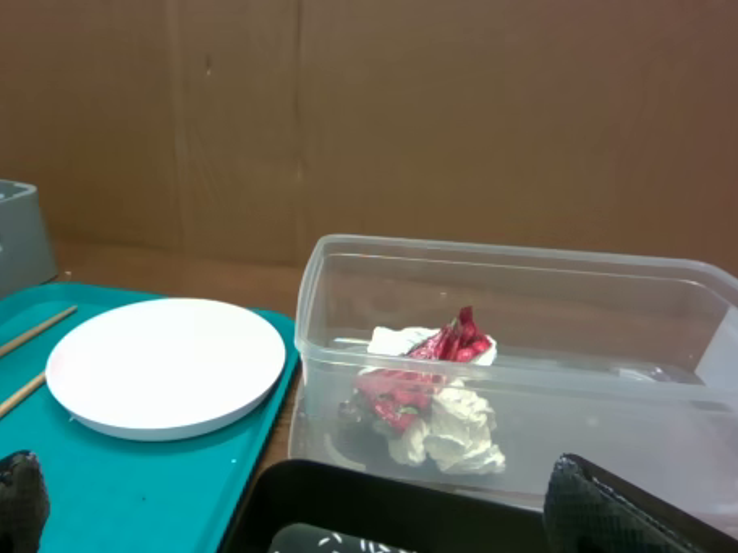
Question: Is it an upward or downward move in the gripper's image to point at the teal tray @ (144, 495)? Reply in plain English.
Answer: Go down.

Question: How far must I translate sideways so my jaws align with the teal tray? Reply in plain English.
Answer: For the teal tray: 3.6 inches to the left.

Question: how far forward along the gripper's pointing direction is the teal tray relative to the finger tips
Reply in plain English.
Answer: Approximately 6.5 inches.

